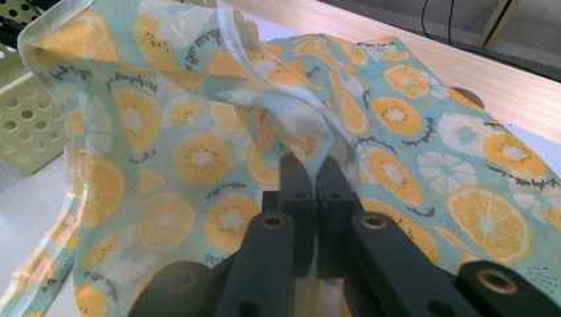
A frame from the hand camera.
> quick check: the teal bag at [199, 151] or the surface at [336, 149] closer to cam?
The surface at [336, 149].
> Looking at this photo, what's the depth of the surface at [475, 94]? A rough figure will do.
Roughly 29 cm.
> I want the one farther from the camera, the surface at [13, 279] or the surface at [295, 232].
The surface at [13, 279].
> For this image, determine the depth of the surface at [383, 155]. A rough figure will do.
Roughly 23 cm.
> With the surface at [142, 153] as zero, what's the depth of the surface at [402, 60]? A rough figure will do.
Roughly 10 cm.
